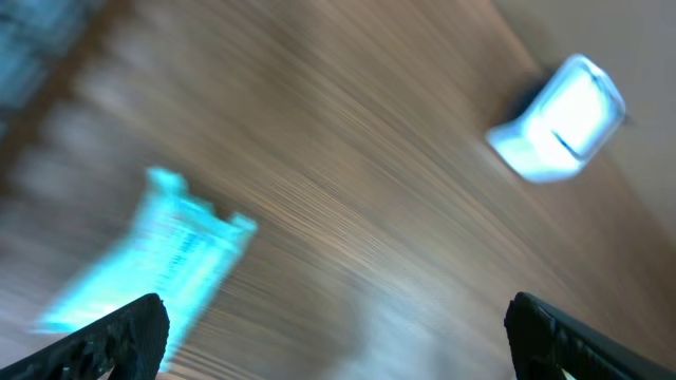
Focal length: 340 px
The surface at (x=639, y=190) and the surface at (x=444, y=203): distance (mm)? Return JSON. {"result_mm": 489}
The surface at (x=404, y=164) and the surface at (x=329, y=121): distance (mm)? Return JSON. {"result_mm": 98}
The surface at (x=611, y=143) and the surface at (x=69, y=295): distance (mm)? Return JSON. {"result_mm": 726}
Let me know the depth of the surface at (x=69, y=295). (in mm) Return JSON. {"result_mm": 213}
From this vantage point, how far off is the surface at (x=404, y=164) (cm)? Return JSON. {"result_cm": 37.3}
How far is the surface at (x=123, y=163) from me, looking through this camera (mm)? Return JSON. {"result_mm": 248}
